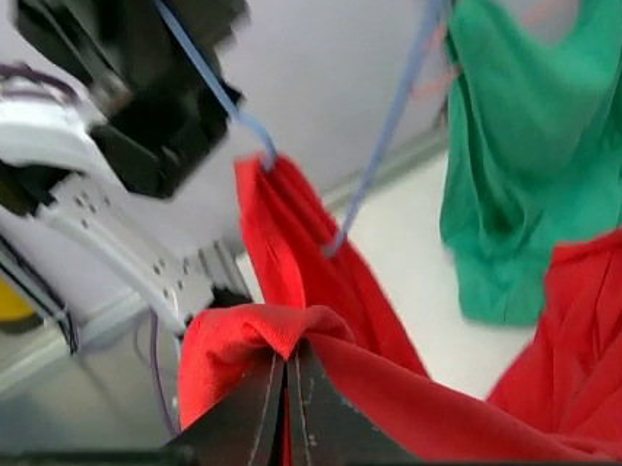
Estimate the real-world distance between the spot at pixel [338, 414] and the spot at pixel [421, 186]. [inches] 32.0
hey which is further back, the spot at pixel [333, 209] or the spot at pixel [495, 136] spot at pixel [333, 209]
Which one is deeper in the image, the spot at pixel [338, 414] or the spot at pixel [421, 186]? spot at pixel [421, 186]
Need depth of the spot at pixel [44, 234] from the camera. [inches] 33.2
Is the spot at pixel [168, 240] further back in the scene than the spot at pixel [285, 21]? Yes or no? yes
